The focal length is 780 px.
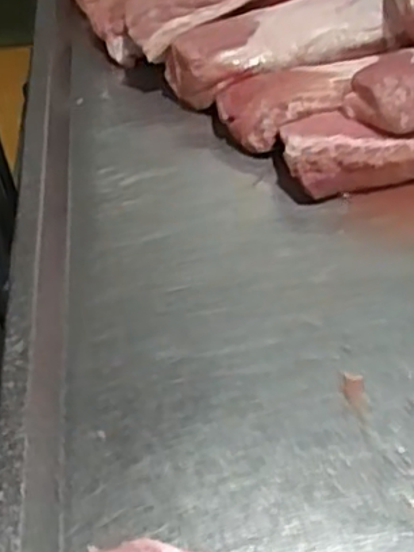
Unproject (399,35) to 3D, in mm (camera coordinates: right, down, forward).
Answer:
(236, -294, 940)

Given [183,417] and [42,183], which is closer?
[183,417]

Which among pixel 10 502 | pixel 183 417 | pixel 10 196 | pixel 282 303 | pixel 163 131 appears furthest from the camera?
pixel 163 131

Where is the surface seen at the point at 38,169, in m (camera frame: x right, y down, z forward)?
(-0.186, -0.118, 0.888)

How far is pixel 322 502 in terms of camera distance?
23.77 inches

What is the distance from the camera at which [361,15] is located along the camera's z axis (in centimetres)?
94.6

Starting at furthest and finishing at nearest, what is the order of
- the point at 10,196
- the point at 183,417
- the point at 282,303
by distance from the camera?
the point at 10,196, the point at 282,303, the point at 183,417

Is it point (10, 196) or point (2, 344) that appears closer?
point (2, 344)

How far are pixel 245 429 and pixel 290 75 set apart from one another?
470 millimetres

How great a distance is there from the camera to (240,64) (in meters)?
0.95

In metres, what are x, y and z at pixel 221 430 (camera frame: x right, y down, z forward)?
(0.012, 0.130, 0.650)

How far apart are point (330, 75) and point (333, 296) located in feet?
1.07

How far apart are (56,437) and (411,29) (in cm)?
60.0

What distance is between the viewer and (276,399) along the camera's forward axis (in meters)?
0.67

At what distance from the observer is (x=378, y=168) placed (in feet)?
2.79

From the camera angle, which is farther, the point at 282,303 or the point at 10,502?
the point at 282,303

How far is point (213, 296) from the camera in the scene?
2.511ft

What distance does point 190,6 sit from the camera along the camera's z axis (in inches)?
38.43

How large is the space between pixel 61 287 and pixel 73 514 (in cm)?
24.2

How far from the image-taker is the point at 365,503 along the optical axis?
0.60 m

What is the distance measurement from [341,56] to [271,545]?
0.62 metres

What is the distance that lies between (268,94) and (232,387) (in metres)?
0.40

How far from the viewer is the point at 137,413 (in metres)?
0.67
